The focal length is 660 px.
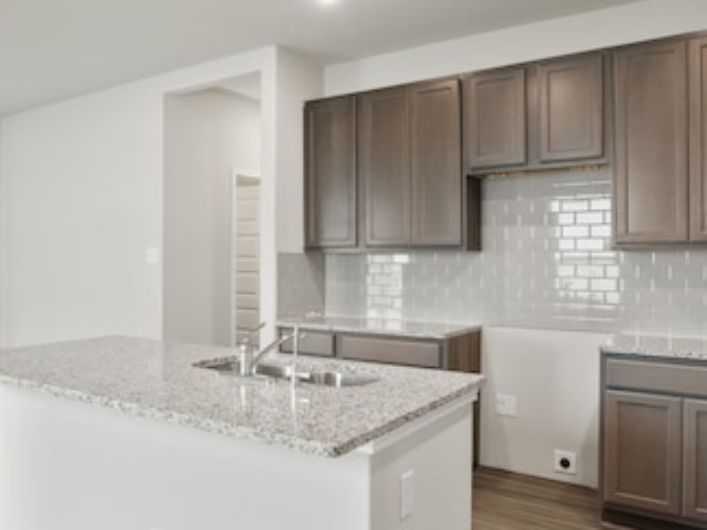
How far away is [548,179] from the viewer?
4.29 meters

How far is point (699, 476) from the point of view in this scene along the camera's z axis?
134 inches

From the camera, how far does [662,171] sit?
3690 mm

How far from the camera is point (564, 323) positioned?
4283mm

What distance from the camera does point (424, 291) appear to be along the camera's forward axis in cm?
466

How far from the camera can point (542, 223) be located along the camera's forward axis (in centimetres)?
432

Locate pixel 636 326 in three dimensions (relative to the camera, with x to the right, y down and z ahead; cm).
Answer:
(153, 34, 410)

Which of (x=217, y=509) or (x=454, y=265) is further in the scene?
(x=454, y=265)

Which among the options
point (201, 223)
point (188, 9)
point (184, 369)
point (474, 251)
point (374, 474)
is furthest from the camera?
point (201, 223)

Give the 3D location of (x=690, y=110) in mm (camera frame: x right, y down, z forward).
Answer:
(1608, -770, 3615)

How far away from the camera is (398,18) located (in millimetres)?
4048

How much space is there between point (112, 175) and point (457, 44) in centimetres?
287

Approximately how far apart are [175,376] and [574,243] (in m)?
2.75

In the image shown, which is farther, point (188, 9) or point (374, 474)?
point (188, 9)

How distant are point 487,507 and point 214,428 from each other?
2.40 m

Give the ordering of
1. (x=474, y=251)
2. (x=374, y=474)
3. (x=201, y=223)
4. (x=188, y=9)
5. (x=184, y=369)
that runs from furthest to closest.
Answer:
(x=201, y=223)
(x=474, y=251)
(x=188, y=9)
(x=184, y=369)
(x=374, y=474)

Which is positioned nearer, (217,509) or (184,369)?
(217,509)

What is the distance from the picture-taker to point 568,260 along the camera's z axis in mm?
4255

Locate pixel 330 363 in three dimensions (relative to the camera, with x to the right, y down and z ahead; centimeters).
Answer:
(-11, 40, 275)

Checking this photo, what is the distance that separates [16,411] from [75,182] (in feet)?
11.2

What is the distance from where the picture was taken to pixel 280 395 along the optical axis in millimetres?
2099

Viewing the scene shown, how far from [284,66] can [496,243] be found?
1836 millimetres

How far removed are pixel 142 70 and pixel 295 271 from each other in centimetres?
198
